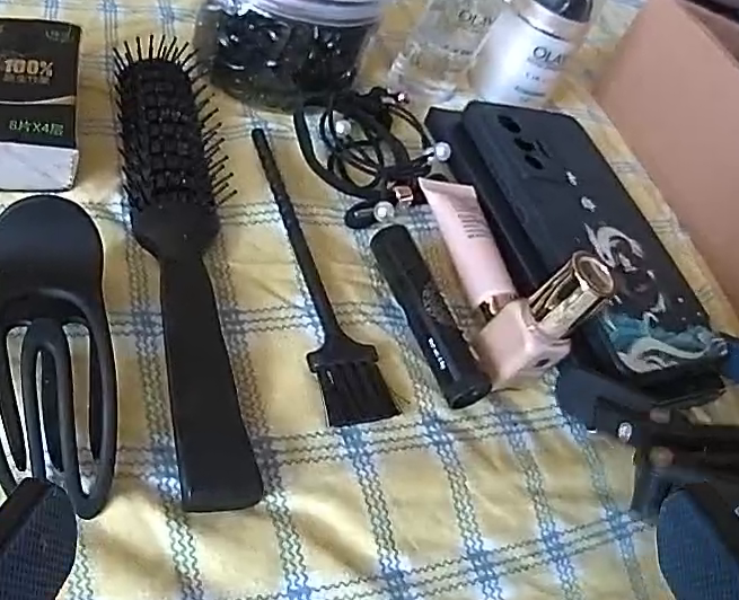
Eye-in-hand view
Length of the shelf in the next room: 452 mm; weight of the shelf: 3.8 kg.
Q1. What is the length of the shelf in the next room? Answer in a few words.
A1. 452 mm

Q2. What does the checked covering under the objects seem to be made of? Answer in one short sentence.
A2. It seems to be made of woven fabric.

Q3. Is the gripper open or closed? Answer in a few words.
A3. It is open.

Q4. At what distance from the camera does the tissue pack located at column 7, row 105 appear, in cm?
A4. 20.8 cm

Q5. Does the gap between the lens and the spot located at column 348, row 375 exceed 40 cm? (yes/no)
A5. no

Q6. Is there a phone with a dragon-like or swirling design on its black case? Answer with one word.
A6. Yes

